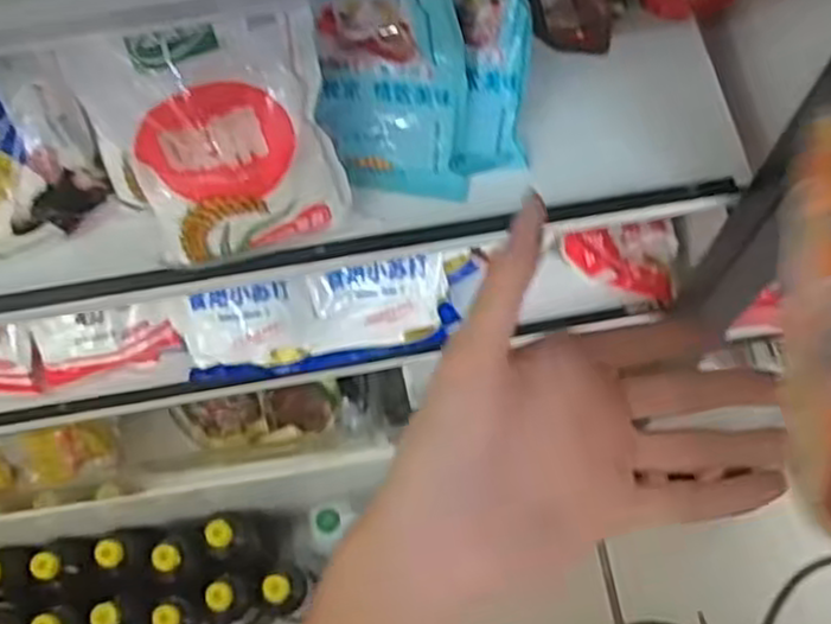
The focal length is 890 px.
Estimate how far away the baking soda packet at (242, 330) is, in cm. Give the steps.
Edges: (184, 342), (304, 321)
Actual span: about 11.1 cm
Span in the image = sqrt((304 - 184)^2 + (342 - 321)^2) = 122 px
Distance from the camera = focal length * actual span / span in the image = 890 * 11.1 / 122 = 81.0 cm
